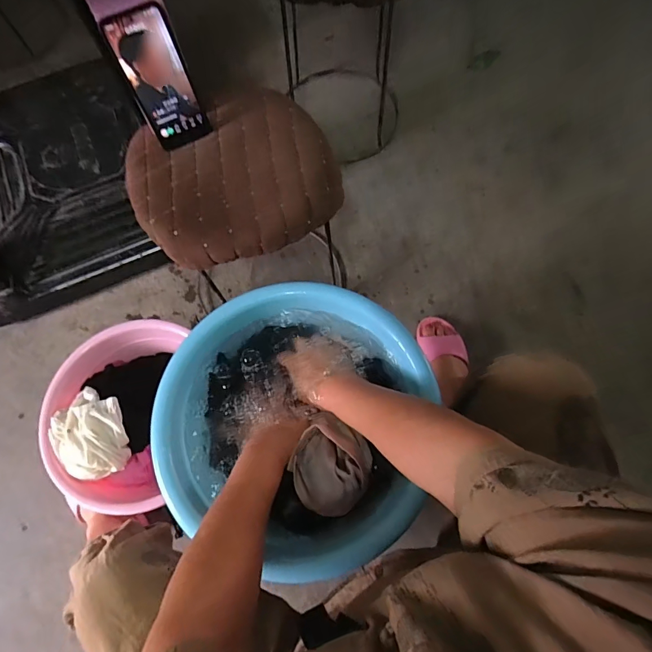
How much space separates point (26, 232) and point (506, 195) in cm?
114.9

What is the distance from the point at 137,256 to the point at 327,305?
24.23 inches

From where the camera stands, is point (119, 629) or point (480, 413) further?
point (480, 413)

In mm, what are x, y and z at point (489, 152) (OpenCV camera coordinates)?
(444, -472, 1084)

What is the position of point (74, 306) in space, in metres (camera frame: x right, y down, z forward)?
(-0.619, -0.048, 0.984)

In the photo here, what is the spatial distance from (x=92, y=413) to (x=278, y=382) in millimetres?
417

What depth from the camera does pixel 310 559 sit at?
0.467 m

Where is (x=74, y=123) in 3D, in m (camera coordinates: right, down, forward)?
(-0.642, -0.518, 1.021)

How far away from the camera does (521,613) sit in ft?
0.713

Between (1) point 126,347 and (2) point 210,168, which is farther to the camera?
(1) point 126,347

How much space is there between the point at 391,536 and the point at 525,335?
0.641 metres

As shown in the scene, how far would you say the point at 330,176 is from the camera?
1.896ft

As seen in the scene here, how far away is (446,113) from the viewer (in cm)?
112.3

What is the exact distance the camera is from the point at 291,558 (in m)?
0.466

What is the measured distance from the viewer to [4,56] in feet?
3.838

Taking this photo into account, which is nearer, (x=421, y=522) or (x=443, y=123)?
(x=421, y=522)

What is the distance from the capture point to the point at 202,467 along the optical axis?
1.664 feet

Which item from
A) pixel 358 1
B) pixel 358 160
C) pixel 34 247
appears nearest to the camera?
pixel 358 1

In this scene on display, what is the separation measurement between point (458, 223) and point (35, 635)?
1259 mm

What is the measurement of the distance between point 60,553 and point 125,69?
33.98 inches

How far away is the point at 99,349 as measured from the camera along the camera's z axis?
826mm

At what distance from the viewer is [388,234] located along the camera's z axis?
3.371 ft

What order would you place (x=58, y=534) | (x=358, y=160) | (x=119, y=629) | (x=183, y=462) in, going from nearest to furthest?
(x=119, y=629) → (x=183, y=462) → (x=58, y=534) → (x=358, y=160)
